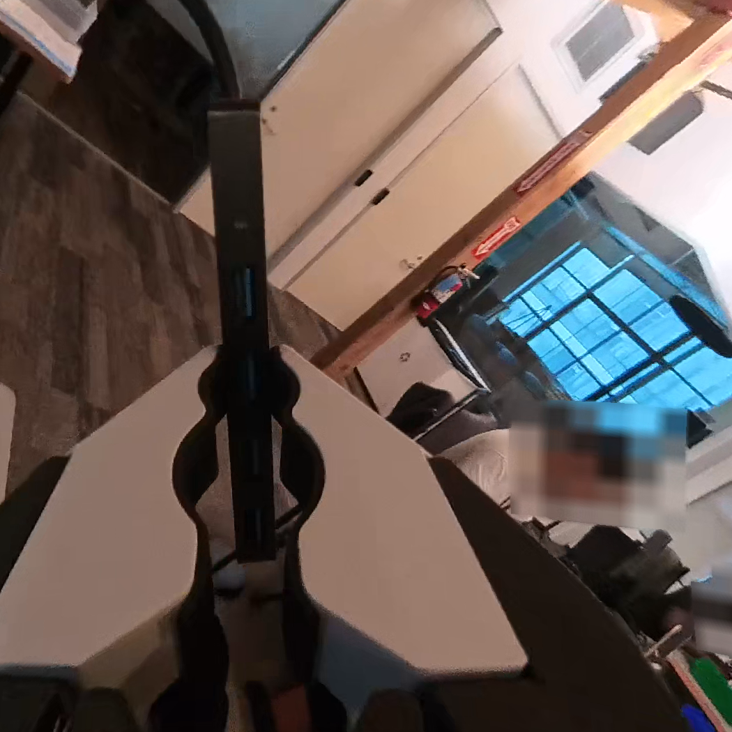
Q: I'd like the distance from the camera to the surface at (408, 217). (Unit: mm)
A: about 5007 mm
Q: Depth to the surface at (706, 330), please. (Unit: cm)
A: about 319.1 cm
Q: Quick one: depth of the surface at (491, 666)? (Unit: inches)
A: about 2.6 in
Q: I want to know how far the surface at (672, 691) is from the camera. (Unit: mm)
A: about 3248 mm
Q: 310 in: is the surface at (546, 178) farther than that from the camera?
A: nope
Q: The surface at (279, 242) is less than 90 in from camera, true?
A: nope
